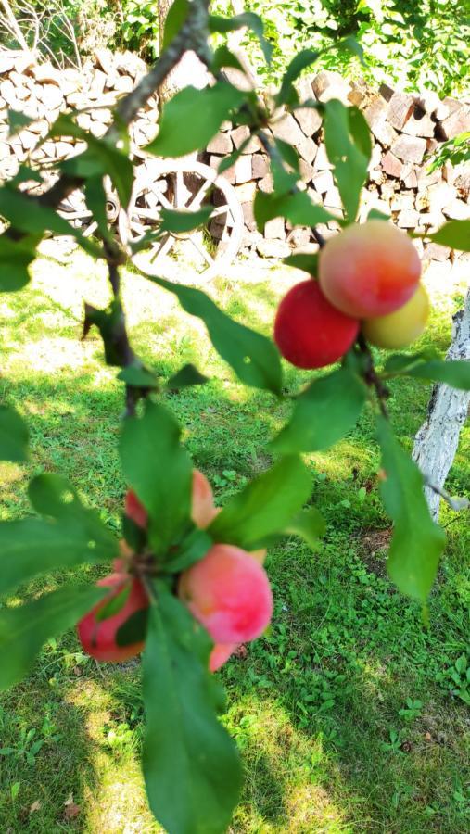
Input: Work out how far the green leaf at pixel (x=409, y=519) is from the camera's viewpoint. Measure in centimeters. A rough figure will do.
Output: 38 cm
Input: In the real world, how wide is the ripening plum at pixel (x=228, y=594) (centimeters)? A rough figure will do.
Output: 3 cm
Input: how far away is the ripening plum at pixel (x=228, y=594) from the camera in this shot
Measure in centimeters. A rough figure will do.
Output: 35 cm
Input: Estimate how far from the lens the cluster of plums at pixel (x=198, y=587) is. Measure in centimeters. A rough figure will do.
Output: 35 cm
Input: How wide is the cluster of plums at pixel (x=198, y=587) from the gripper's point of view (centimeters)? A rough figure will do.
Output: 7 cm
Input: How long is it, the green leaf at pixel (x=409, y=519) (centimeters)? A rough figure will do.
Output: 7 cm
